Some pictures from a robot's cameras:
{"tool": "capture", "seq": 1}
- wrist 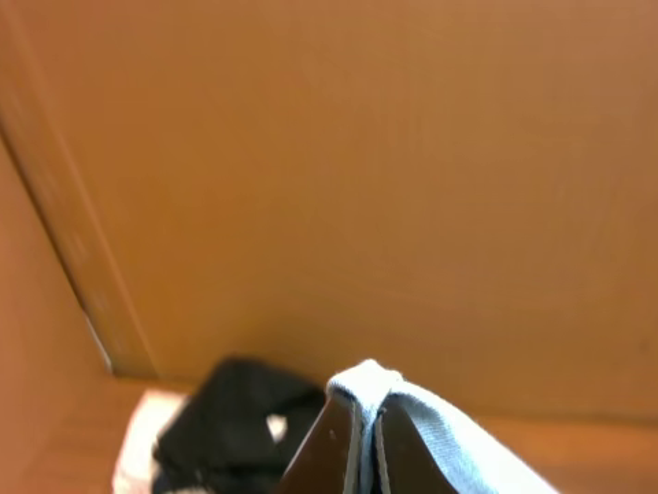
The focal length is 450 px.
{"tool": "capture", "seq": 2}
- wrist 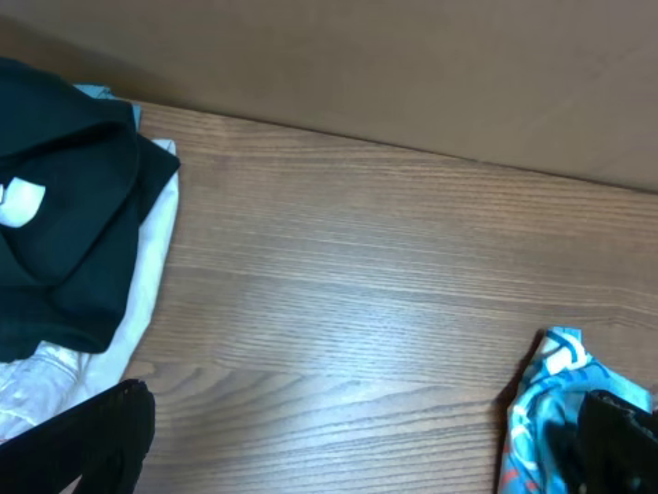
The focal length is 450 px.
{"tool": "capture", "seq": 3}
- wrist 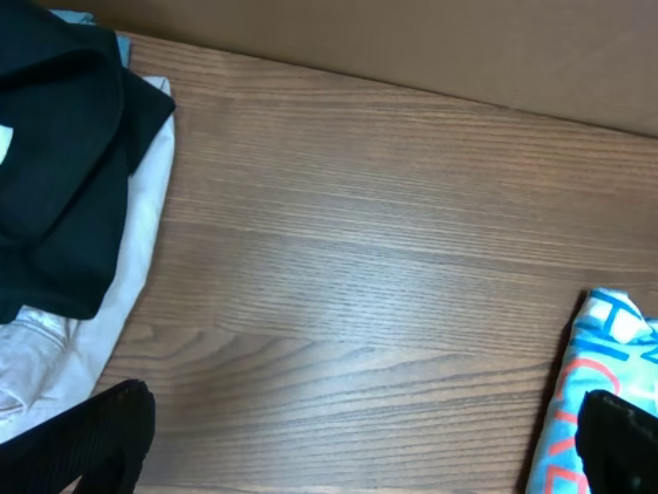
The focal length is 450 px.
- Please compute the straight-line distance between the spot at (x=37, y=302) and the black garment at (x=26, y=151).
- 8.6 cm
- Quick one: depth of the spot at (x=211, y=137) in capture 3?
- 41.1 cm
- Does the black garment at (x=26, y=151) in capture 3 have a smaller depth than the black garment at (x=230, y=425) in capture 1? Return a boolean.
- True
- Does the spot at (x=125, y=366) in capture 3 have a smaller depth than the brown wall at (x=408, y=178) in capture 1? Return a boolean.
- True
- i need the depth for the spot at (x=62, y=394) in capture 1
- 79.2 cm
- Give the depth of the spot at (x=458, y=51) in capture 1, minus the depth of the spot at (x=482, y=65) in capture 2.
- 8.8 cm
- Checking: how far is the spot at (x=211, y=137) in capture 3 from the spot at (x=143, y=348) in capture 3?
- 19.0 cm
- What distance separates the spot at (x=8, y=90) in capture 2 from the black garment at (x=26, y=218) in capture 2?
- 7.9 cm
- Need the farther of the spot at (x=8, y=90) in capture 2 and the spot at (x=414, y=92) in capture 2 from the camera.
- The spot at (x=414, y=92) in capture 2
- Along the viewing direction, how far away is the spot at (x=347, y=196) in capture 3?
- 41.8 cm
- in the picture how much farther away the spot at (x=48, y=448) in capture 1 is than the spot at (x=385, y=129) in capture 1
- 25.2 cm
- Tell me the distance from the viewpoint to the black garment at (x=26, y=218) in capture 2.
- 29.9 cm
